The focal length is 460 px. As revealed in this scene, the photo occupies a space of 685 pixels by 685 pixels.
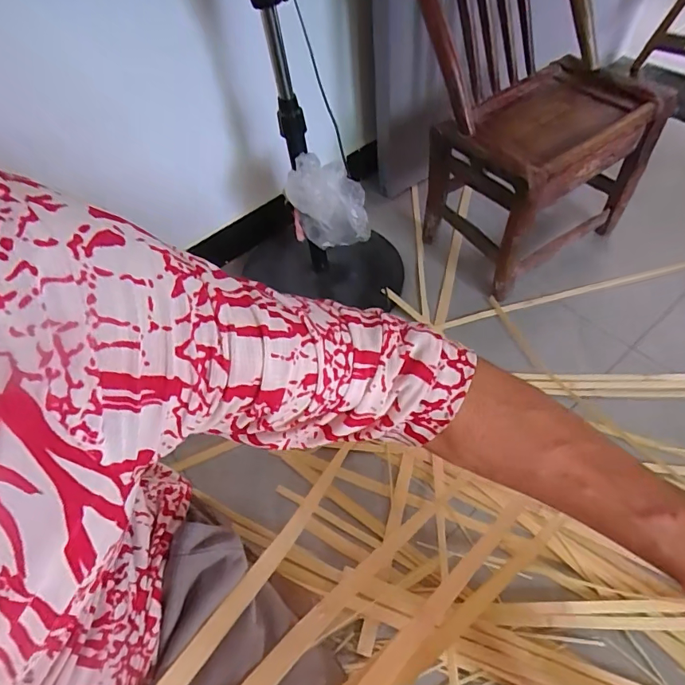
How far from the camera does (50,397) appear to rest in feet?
0.55

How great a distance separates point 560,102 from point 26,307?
1130 millimetres

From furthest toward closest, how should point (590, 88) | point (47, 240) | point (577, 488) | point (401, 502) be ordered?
point (590, 88), point (401, 502), point (577, 488), point (47, 240)

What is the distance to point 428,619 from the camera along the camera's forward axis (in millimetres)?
364

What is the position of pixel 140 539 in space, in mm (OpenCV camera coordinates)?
(-150, 146, 344)

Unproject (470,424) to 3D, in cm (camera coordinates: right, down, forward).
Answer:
(7.3, 4.7, 26.6)

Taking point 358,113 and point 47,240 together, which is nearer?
point 47,240

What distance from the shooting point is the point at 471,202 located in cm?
104.6

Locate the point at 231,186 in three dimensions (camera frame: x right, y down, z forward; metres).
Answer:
(-0.256, -0.359, 1.069)

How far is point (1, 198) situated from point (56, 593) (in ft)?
0.56

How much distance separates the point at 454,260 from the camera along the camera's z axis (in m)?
1.13

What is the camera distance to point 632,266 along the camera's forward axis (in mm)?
1064

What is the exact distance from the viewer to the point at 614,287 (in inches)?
40.05

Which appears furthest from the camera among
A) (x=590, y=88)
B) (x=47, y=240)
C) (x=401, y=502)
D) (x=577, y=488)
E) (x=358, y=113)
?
(x=358, y=113)

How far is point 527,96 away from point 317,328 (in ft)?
3.25

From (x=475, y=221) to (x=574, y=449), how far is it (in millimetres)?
923

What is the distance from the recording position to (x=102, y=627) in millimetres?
280

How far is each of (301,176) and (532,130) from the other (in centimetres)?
48.5

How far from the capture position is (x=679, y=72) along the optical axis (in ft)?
5.05

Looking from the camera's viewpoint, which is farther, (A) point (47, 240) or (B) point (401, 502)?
(B) point (401, 502)

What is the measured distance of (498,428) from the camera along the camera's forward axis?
0.872ft

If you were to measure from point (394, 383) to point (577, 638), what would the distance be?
24.89 inches

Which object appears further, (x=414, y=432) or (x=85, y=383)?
(x=414, y=432)
